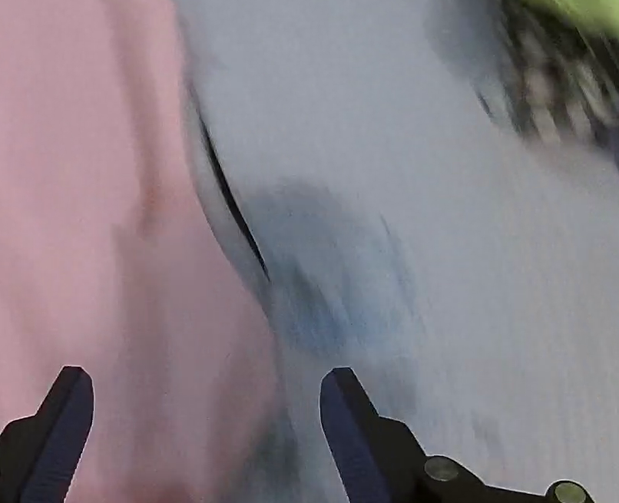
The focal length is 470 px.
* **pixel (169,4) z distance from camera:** 0.267 m
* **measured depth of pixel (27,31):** 0.259 m
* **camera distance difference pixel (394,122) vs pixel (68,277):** 0.038 m
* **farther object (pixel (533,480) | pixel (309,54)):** Pixel (309,54)
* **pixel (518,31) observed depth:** 0.214 m
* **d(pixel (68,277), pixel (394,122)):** 0.178 m
